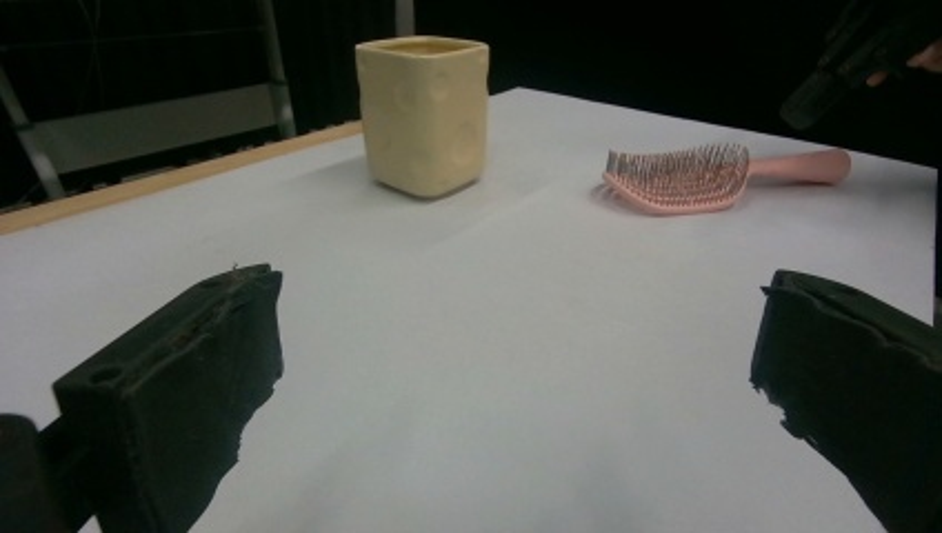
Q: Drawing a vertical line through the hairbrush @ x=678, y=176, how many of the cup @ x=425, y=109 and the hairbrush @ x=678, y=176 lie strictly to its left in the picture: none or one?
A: one
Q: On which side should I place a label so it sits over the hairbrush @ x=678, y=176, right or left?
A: right
